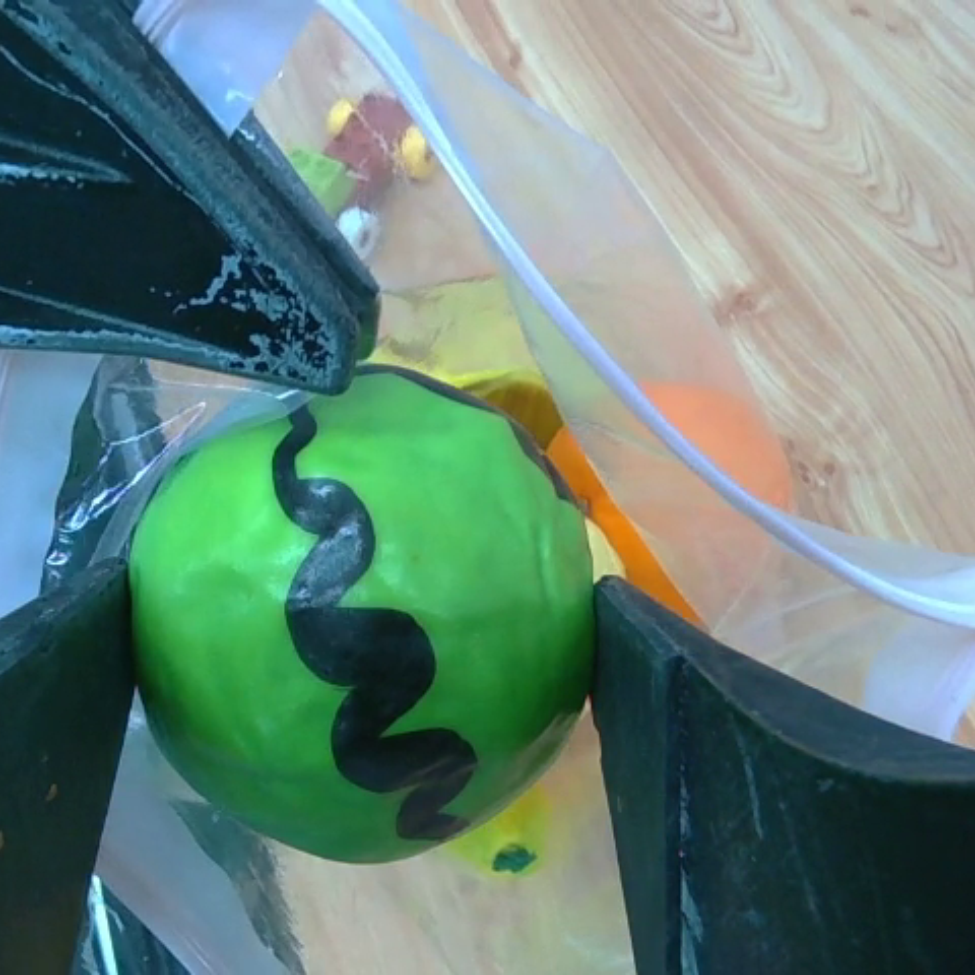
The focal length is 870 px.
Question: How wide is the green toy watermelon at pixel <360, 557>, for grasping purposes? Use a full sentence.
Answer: Edge to edge, the green toy watermelon at pixel <360, 557> spans 0.071 m.

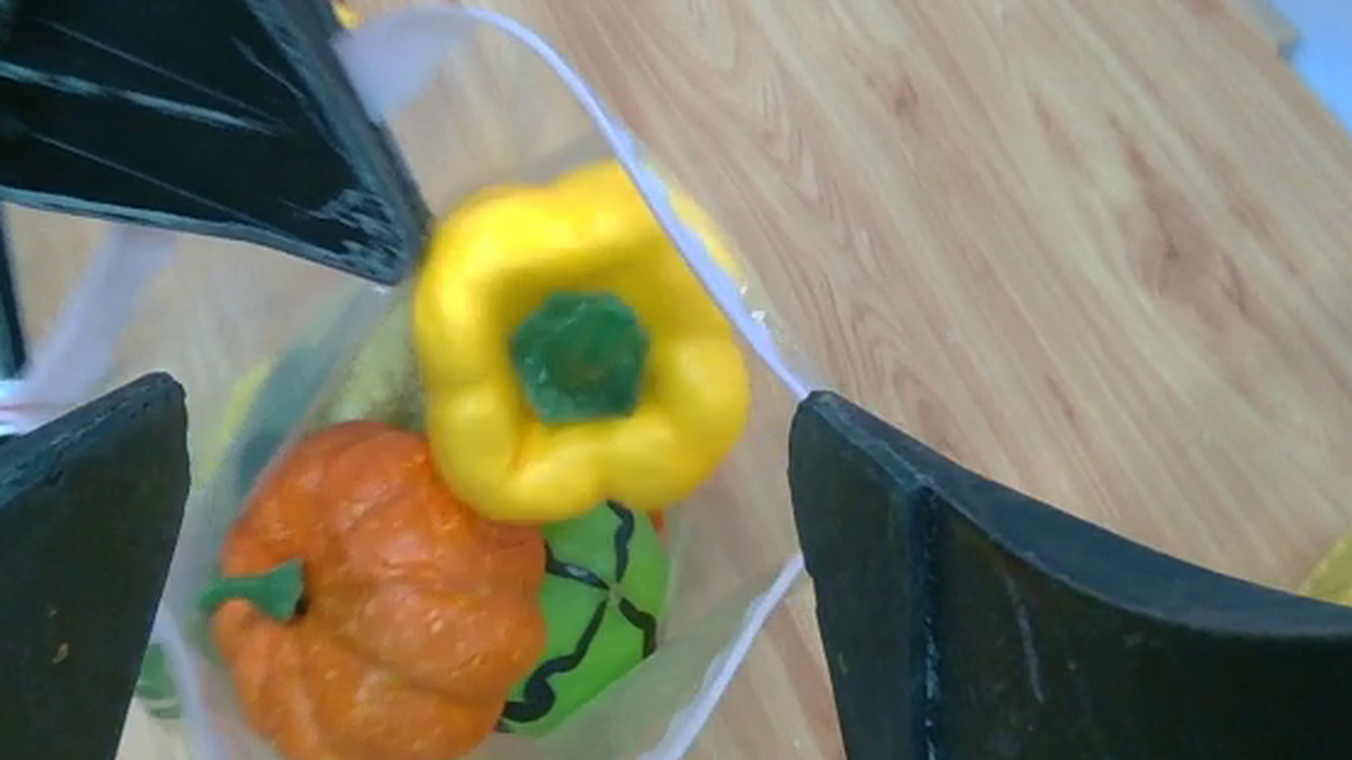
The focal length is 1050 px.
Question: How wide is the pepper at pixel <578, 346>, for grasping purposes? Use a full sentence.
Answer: Edge to edge, the pepper at pixel <578, 346> spans 0.058 m.

